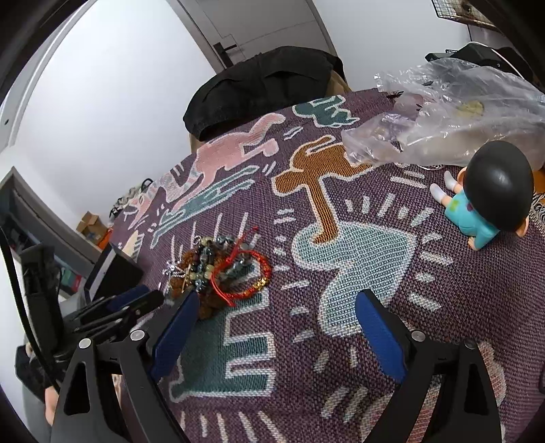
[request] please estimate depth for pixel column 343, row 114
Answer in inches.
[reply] Around 12.7 in.
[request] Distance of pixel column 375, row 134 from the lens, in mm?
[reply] Maybe 215 mm.
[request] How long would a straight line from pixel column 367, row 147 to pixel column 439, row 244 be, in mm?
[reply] roughly 121 mm
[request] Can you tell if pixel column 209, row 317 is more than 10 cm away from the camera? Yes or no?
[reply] Yes.
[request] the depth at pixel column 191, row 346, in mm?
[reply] Close to 181 mm.
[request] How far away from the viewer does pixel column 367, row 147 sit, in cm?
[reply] Around 19.2 cm.
